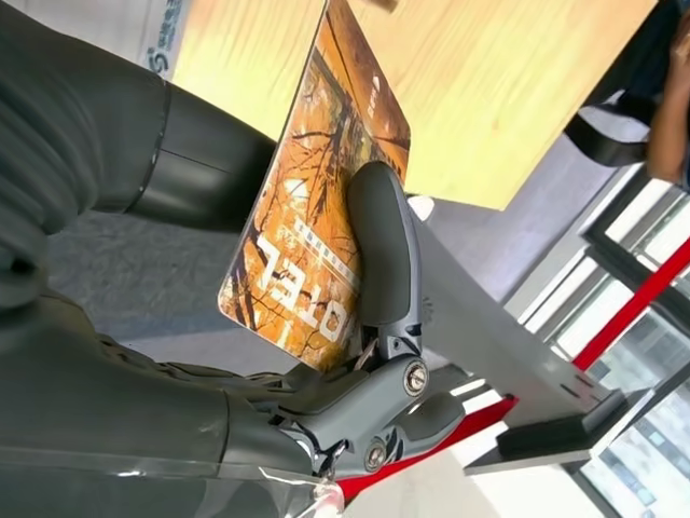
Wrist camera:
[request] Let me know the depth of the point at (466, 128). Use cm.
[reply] The point at (466, 128) sits about 45.2 centimetres away.
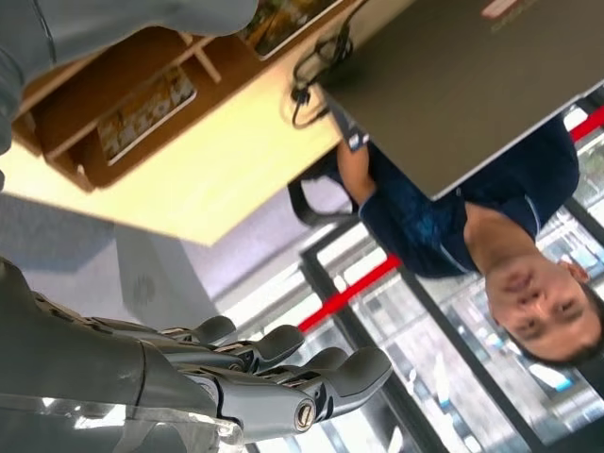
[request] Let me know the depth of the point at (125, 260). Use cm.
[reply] The point at (125, 260) sits about 157.4 centimetres away.
